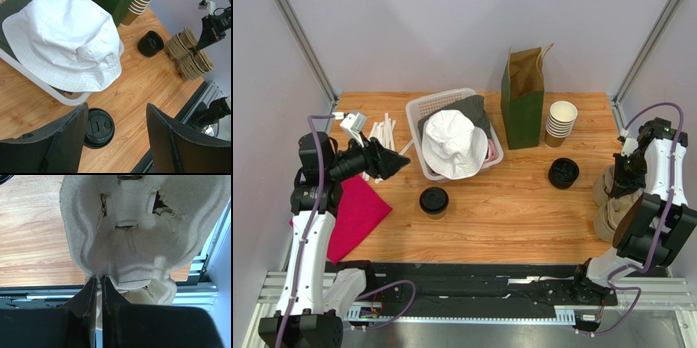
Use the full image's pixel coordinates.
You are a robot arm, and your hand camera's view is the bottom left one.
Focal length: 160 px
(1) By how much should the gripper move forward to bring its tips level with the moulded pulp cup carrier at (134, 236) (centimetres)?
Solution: 5.2
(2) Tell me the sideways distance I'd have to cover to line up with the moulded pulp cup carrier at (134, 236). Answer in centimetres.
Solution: right by 4.2
